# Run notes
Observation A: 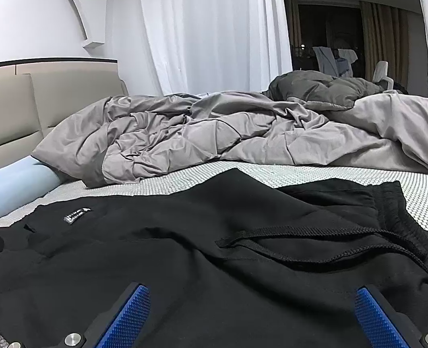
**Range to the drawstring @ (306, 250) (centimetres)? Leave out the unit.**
16.6

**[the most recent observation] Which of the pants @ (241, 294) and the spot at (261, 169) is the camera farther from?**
spot at (261, 169)

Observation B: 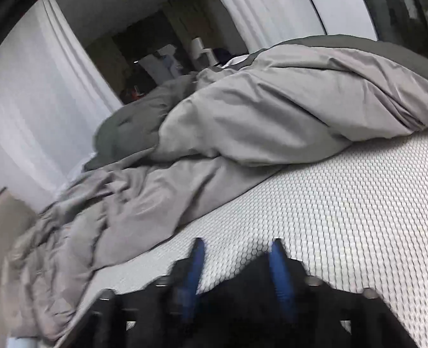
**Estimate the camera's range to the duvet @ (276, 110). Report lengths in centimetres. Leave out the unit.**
30.5

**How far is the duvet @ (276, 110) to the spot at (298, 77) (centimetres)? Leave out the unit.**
7.5

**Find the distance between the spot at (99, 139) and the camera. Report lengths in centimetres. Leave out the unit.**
56.6

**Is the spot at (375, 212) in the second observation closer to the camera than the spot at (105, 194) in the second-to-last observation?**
Yes

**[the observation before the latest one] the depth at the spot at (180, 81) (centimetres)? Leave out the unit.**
198.3

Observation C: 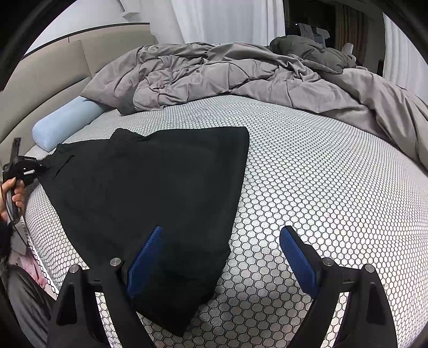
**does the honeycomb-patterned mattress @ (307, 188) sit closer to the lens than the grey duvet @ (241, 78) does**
Yes

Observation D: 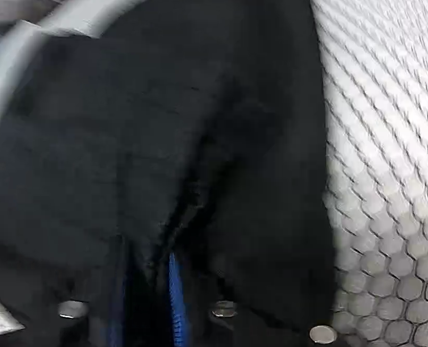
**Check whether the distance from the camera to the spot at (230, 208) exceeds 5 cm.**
Yes

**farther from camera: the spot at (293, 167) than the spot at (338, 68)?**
No

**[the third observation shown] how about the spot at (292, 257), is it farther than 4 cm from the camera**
Yes

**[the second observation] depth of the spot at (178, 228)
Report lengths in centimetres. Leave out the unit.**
41.6

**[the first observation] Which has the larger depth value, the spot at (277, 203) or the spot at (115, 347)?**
spot at (277, 203)

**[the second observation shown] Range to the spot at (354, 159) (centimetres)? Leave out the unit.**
28.1

